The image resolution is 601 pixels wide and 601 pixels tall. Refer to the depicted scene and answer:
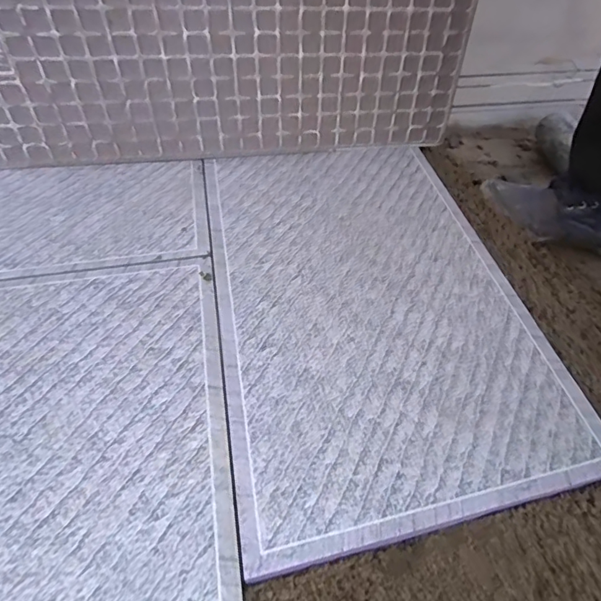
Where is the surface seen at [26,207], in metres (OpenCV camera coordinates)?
(-0.304, -0.109, 0.566)

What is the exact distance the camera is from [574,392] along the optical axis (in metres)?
0.414

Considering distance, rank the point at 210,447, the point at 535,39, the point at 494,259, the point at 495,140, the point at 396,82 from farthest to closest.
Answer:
the point at 495,140 → the point at 535,39 → the point at 396,82 → the point at 494,259 → the point at 210,447

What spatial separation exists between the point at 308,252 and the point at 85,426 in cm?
25.7

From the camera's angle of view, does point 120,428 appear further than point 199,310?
No

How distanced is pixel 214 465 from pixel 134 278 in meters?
0.211

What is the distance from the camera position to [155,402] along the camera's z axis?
416 mm

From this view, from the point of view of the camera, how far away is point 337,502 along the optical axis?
367 millimetres

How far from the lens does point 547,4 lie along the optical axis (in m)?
0.671

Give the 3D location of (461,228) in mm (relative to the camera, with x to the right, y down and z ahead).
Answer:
(192, -86, 549)

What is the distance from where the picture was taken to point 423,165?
63.0 centimetres

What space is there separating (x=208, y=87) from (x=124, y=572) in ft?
1.551

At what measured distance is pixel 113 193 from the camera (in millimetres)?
584

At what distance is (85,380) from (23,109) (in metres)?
0.335

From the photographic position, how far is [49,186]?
59.1 centimetres

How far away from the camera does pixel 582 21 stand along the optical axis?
692 millimetres

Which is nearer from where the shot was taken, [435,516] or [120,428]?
[435,516]

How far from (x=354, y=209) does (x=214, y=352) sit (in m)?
0.243

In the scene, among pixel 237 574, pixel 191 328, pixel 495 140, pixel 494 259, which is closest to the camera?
pixel 237 574

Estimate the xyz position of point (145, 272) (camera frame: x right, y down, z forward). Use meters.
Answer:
(-0.154, -0.031, 0.506)

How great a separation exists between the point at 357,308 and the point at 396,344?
5.3 centimetres

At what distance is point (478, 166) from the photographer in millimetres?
761

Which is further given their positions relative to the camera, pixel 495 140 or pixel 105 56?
pixel 495 140
